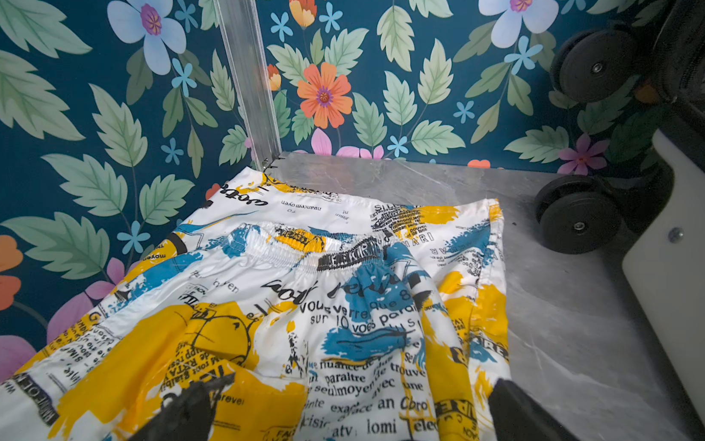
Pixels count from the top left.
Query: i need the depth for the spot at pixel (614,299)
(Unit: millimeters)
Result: Approximately 227 mm.
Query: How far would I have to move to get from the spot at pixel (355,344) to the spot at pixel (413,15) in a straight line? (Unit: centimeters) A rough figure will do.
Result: ~37 cm
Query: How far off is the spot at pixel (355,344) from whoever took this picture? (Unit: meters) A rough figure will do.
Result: I'd say 0.19 m.
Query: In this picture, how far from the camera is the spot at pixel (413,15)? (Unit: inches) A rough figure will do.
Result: 15 in, roughly.
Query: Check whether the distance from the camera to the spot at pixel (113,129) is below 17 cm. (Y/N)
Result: N
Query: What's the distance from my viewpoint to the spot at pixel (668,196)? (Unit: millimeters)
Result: Estimated at 203 mm.
